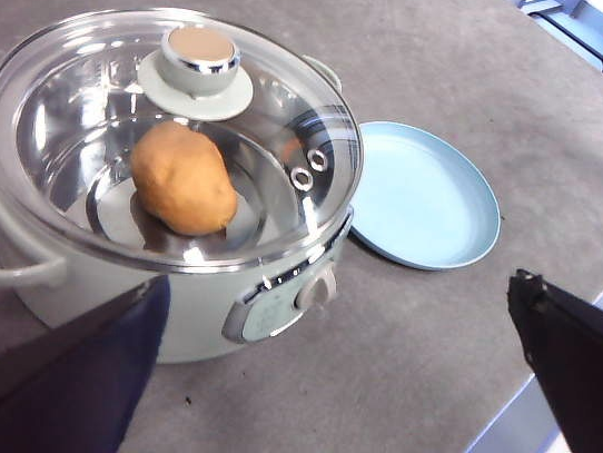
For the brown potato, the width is 6.5 centimetres.
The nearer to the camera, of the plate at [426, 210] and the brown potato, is the brown potato.
